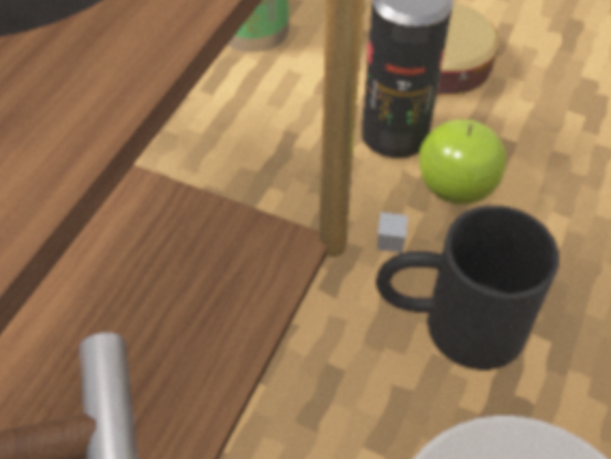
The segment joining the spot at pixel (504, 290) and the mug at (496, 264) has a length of 0.9 in.
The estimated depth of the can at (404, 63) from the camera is 21.0 in.
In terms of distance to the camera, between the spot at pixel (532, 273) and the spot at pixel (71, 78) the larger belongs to the spot at pixel (532, 273).
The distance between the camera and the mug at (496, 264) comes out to 20.5 in.
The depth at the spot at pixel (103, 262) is 21.3 in.
